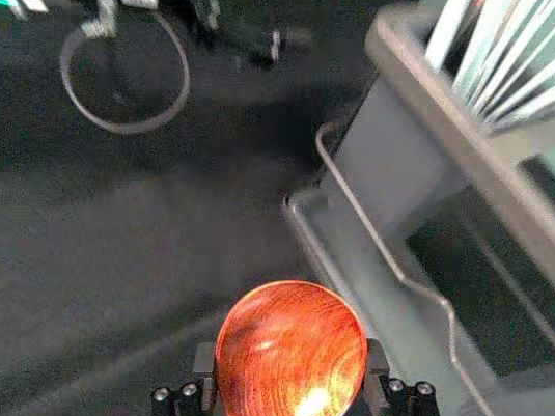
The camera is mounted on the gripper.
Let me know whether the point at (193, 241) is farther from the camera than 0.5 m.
No
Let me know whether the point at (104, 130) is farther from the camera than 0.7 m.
No
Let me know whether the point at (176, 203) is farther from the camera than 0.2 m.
Yes
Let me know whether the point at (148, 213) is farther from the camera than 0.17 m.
Yes
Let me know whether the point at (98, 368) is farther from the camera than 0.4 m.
No
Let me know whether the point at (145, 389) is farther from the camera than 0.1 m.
Yes
